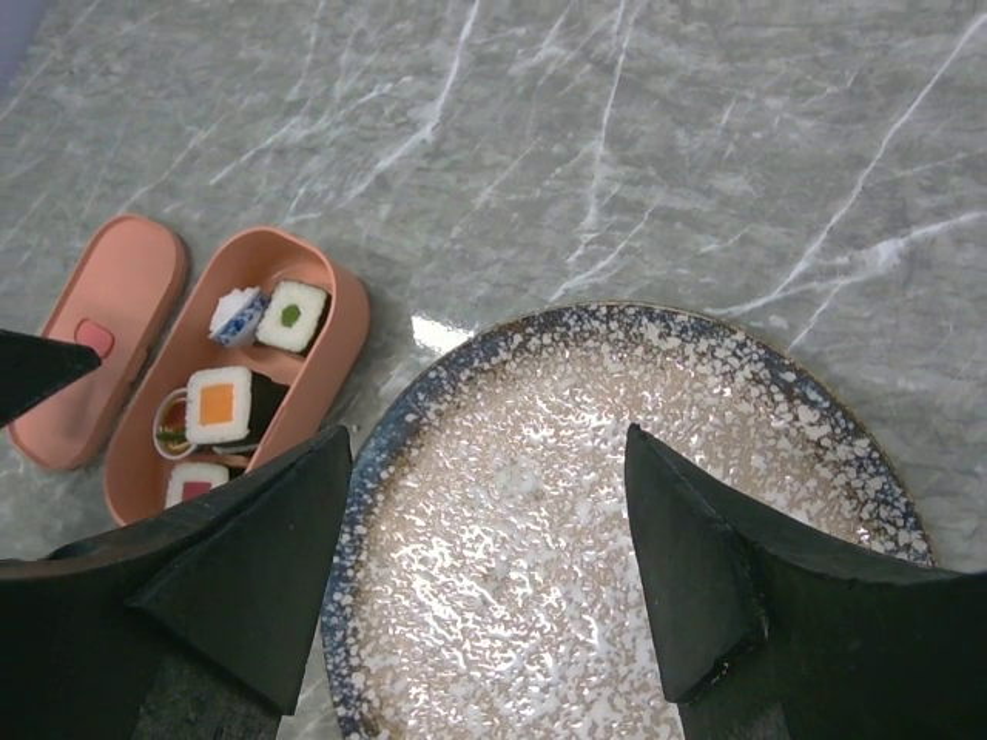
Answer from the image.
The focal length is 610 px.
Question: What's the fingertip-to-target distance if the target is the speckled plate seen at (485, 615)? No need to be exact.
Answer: Around 17 cm.

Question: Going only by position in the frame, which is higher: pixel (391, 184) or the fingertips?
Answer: Pixel (391, 184).

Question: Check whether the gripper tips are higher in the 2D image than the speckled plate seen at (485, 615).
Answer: Yes.

